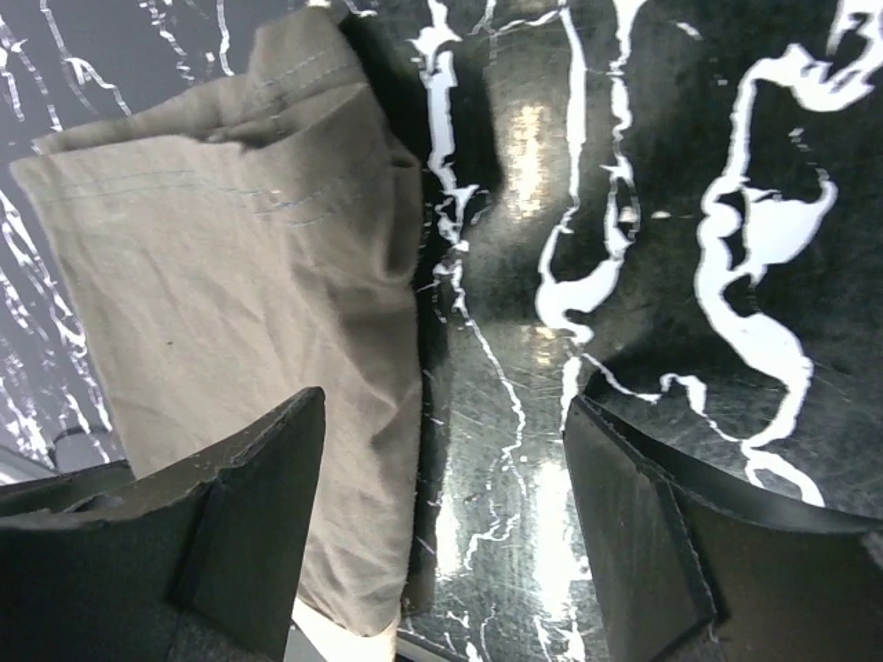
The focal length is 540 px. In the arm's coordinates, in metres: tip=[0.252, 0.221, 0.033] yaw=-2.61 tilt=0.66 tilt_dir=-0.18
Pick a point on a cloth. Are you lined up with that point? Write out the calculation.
Cloth: at (235, 224)
Where the gripper would land if lowered vertically: (478, 371)
Error right in the image ~ -0.087 m
Error up in the image ~ 0.038 m
Image right, in the arm's axes = (cos(yaw), sin(yaw)) = (cos(-2.61), sin(-2.61)) = (-0.862, -0.507)
Image up, in the arm's axes = (-sin(yaw), cos(yaw)) = (0.507, -0.862)
Move = error right * image right + error up * image up = -0.087 * (-0.862, -0.507) + 0.038 * (0.507, -0.862) = (0.094, 0.011) m
Target = tip + move = (0.252, 0.221) + (0.094, 0.011) = (0.346, 0.232) m
Length of the move = sqrt(0.094**2 + 0.011**2) = 0.095 m
Lined up (within 0.02 m)? 0.095 >= 0.02, so no
